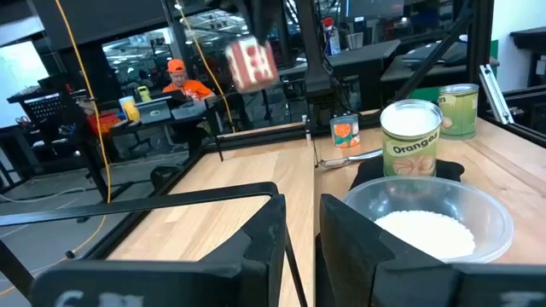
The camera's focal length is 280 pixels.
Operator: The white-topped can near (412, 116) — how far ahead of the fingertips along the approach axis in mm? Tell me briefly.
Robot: Close to 231 millimeters.
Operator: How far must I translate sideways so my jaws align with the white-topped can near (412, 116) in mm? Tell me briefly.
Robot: 154 millimeters right, roughly.
